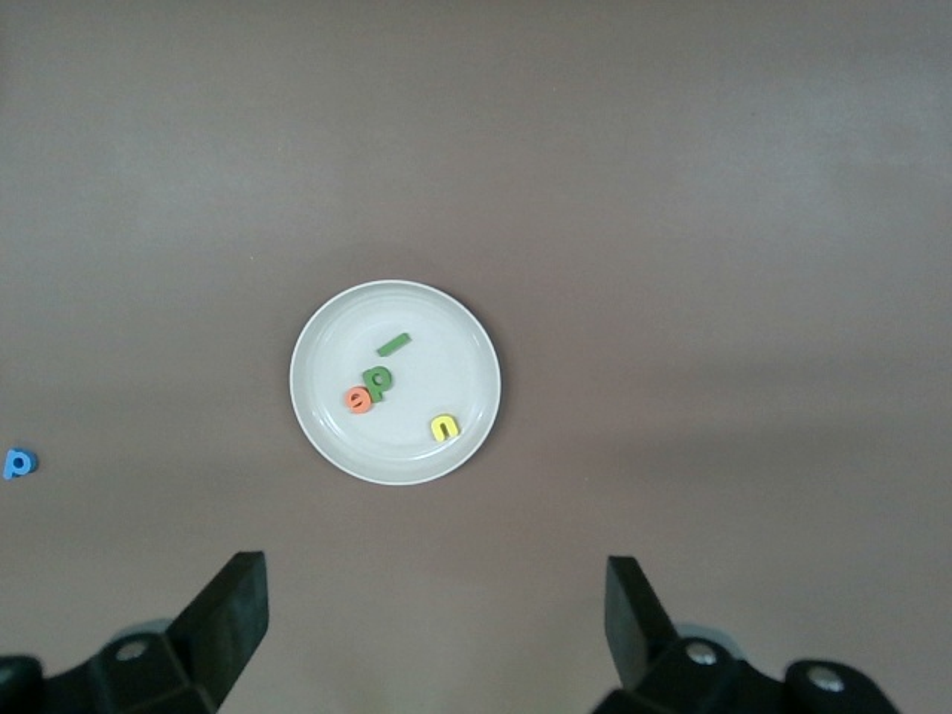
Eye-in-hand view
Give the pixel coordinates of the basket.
not in this picture

